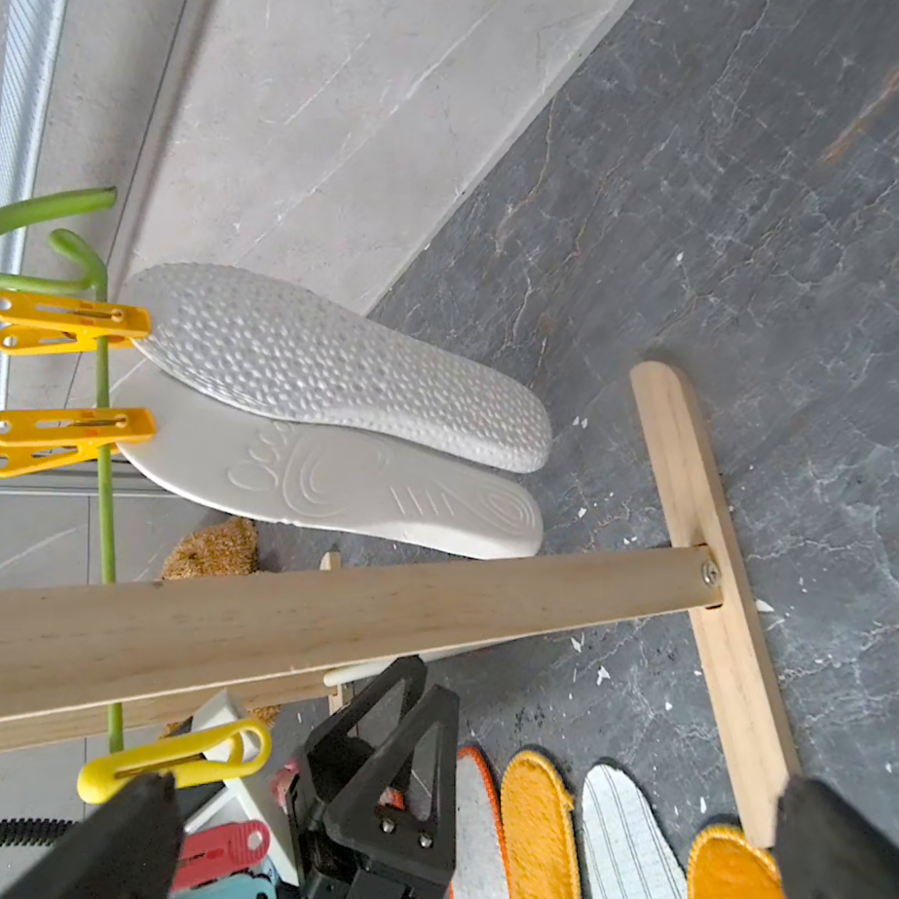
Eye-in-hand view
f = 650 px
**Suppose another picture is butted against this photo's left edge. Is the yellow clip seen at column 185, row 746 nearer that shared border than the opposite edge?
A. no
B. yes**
B.

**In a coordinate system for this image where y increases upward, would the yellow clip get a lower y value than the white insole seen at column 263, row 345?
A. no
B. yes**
B.

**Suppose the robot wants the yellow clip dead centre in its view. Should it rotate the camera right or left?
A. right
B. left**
B.

